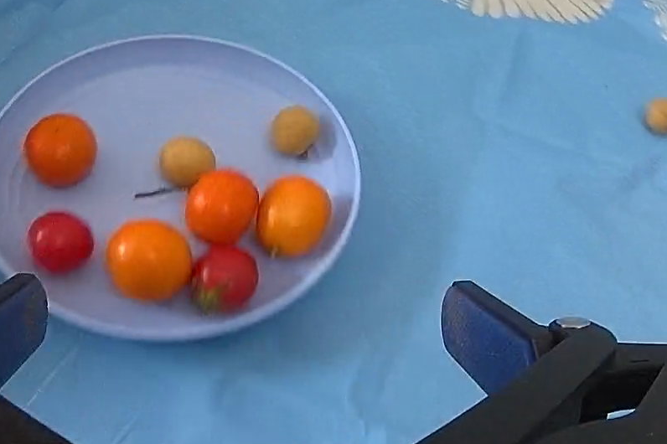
the orange near 59,143 aperture needed (centimeters): 4
the round pale-blue plastic plate camera range (centimeters): 36
